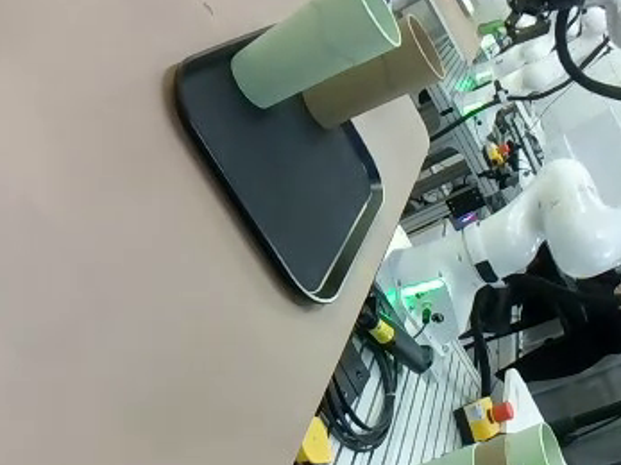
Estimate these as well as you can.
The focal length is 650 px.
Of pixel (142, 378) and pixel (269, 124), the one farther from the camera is pixel (269, 124).
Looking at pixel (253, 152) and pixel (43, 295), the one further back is pixel (253, 152).
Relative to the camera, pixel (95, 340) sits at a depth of 37 cm.
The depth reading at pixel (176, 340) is 43 cm.
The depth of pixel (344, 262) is 67 cm.
